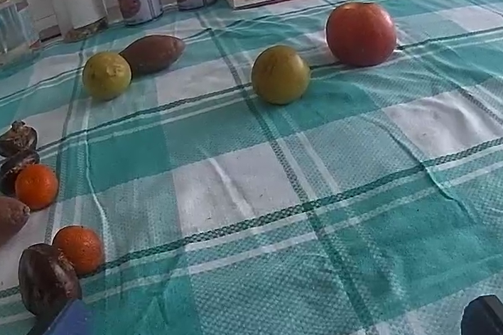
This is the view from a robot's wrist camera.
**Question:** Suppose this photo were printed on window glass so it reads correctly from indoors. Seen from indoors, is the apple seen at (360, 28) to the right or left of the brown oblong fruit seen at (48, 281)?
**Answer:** right

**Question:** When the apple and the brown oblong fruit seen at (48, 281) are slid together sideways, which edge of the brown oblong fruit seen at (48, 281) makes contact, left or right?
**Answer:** right

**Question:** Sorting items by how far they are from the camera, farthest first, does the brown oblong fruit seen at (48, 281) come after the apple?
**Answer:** yes

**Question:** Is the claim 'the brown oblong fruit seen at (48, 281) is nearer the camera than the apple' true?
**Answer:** yes

